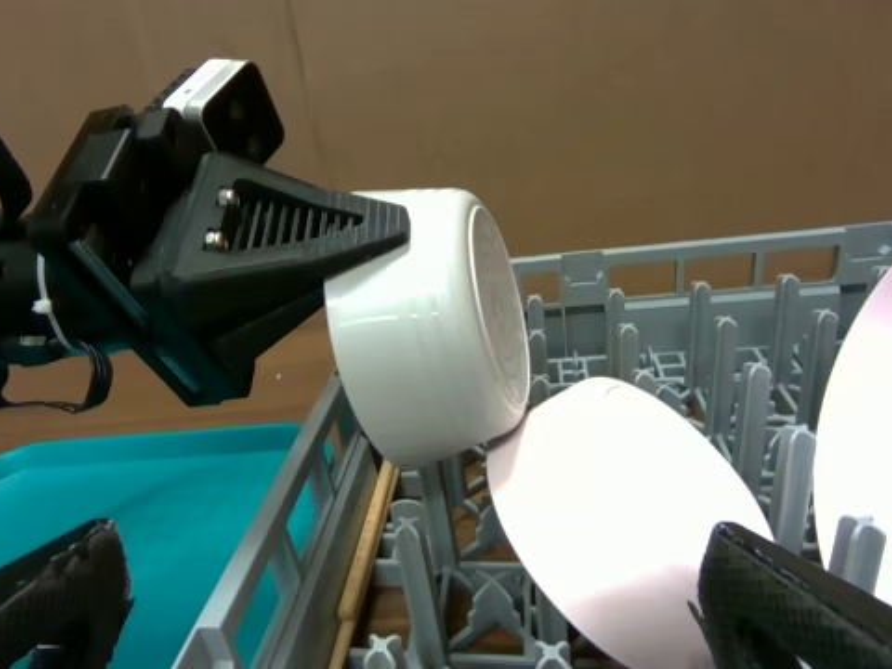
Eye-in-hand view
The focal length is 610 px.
lateral correction for the grey dish rack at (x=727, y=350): Right
fingertips to the grey dish rack along approach axis: 25.4 centimetres
